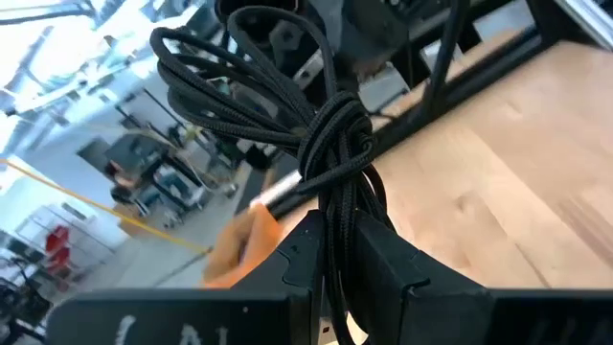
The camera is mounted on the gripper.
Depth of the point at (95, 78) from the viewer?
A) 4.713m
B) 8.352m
A
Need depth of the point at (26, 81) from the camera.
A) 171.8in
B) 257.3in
A
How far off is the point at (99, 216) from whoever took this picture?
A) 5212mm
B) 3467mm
A
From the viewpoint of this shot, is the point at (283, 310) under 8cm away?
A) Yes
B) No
A
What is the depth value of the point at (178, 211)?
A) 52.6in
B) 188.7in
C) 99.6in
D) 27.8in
B
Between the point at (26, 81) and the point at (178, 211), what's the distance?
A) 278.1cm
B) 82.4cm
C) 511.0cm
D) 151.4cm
A
